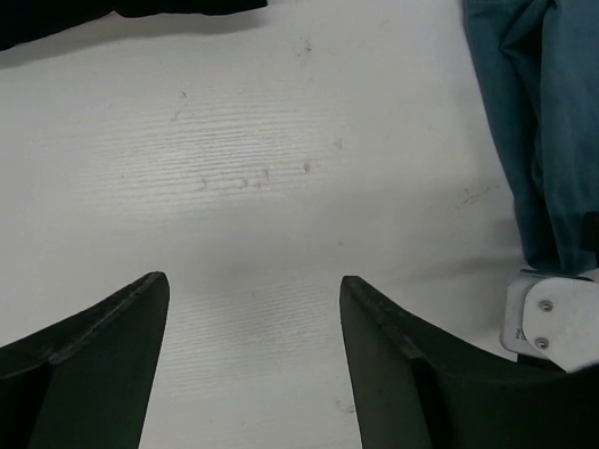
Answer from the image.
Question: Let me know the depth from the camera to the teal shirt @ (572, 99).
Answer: About 0.313 m from the camera.

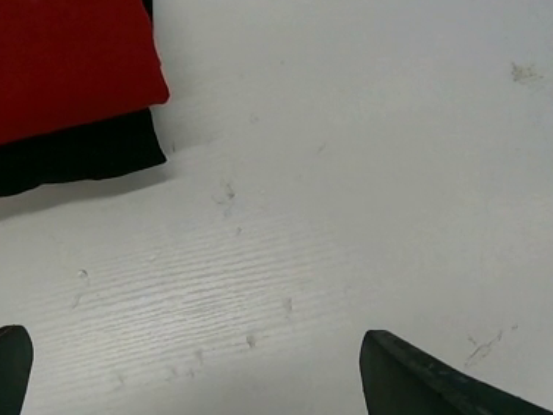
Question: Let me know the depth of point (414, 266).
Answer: About 0.337 m from the camera.

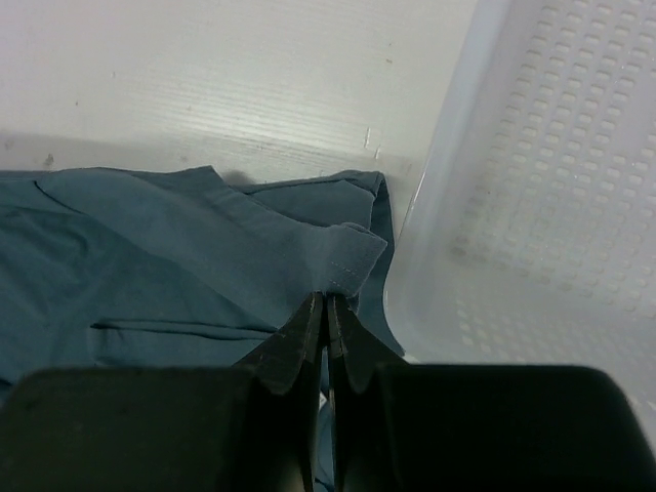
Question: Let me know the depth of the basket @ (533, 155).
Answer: About 0.282 m from the camera.

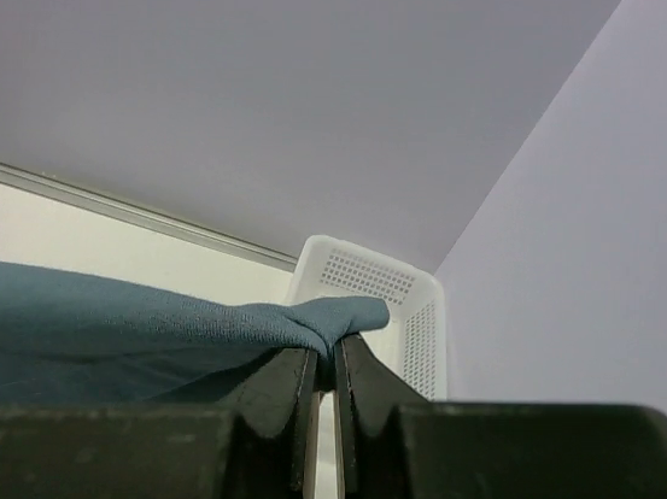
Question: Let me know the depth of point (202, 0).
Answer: About 0.651 m from the camera.

